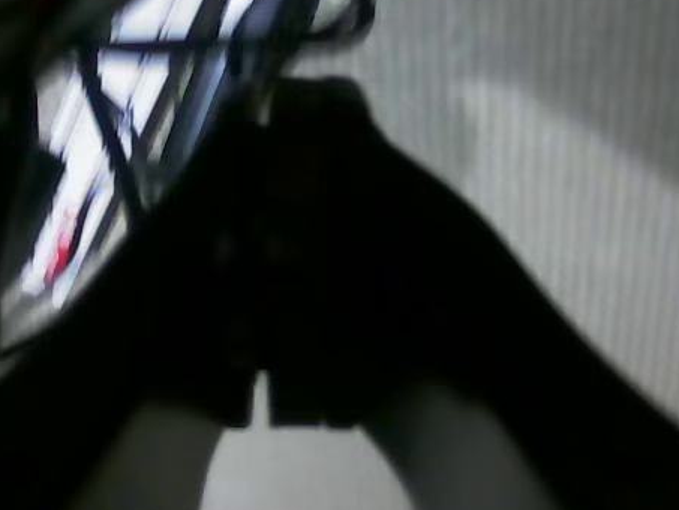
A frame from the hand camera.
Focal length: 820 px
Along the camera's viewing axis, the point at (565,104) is 24.5 in out.
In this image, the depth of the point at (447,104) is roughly 24.9 in.
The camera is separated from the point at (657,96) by 24.1 in.
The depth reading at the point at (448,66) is 24.2 in.
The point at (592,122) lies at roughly 24.7 in from the camera.
